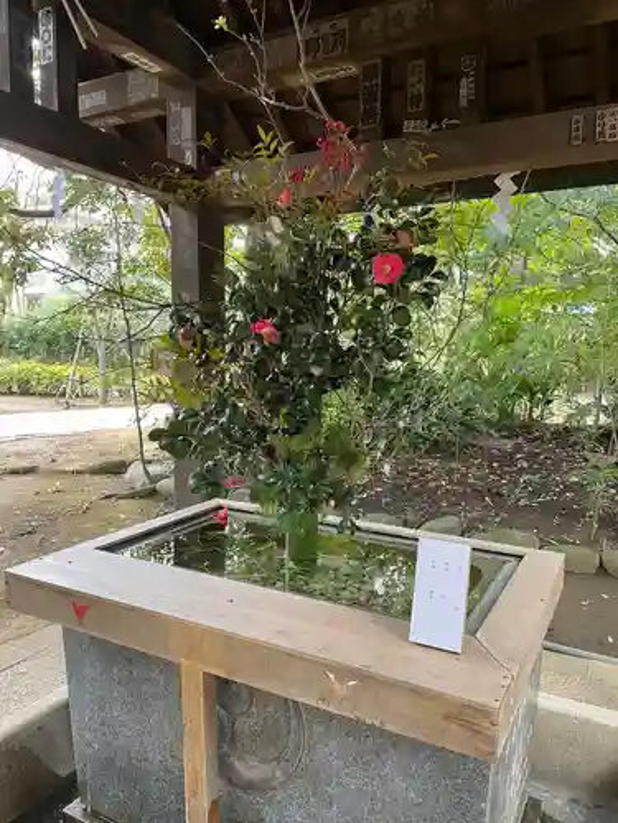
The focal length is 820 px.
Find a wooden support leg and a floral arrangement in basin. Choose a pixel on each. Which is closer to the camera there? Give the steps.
Wooden support leg: at (196, 285), depth ~ 338.7 cm
Floral arrangement in basin: at (300, 326), depth ~ 180.6 cm
Comparison: 180.6 < 338.7
Closer: floral arrangement in basin
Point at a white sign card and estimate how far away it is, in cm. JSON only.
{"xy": [440, 595], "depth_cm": 157.7}
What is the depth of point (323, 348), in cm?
177.6
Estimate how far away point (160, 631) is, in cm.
171.3
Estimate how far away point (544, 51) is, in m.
2.967
